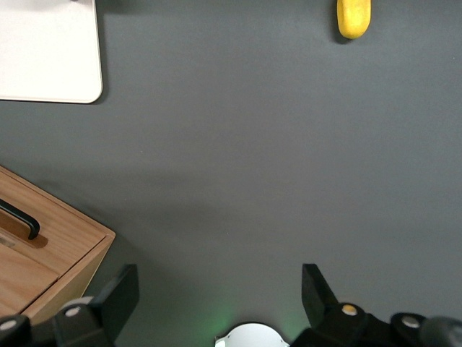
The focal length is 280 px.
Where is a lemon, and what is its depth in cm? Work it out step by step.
Position in the image: (354, 18)
Edge pixels: (337, 19), (370, 19)
Size in the image = 370 - 337 = 33 px
True size ≈ 4.9 cm
Distance = focal length * true size / size in the image = 280 * 4.9 / 33 = 41.6 cm
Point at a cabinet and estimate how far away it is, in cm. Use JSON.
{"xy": [50, 253], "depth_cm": 46.7}
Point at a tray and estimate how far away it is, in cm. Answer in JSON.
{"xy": [50, 58], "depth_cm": 50.7}
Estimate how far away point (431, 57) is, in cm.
48.1
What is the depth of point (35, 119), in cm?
54.4
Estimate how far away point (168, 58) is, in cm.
50.1
